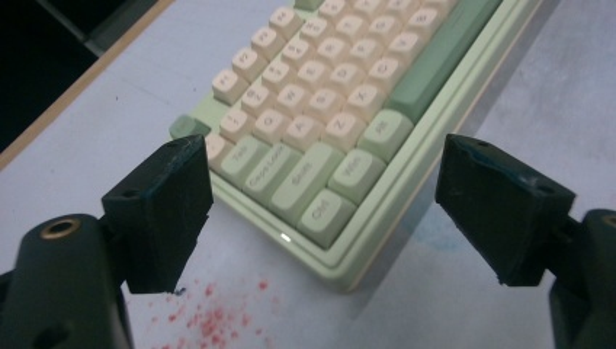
how far away is the space bar from the camera in this shot
A rough figure will do.

around 147 mm

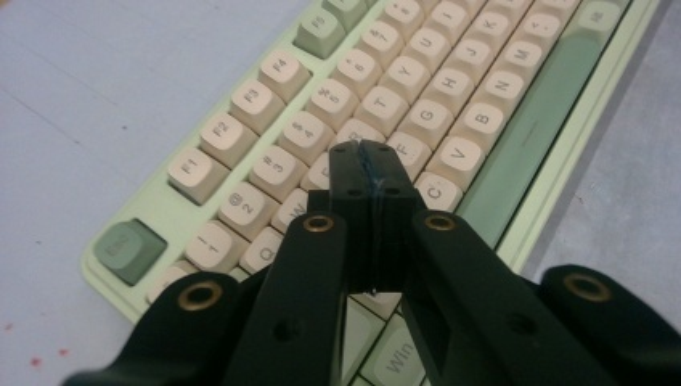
how far away is the space bar from the camera in this shot
A rough figure will do.

around 126 mm

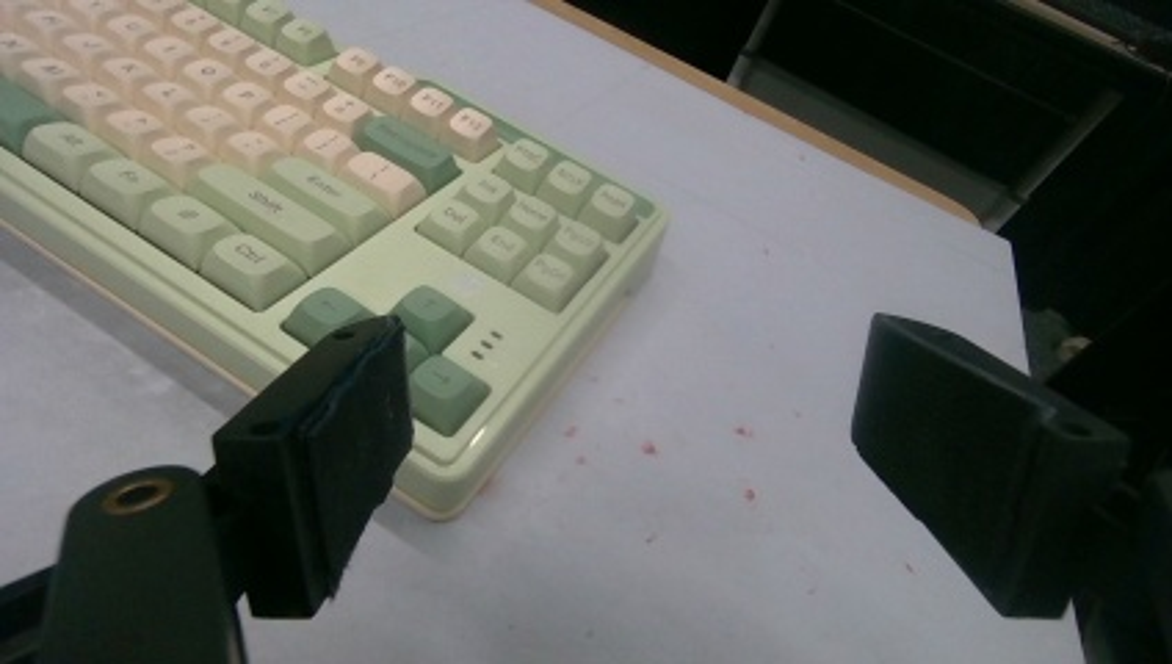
how far away is the keyboard near (283, 192) from the camera in this shot
A rough figure will do.

around 193 mm

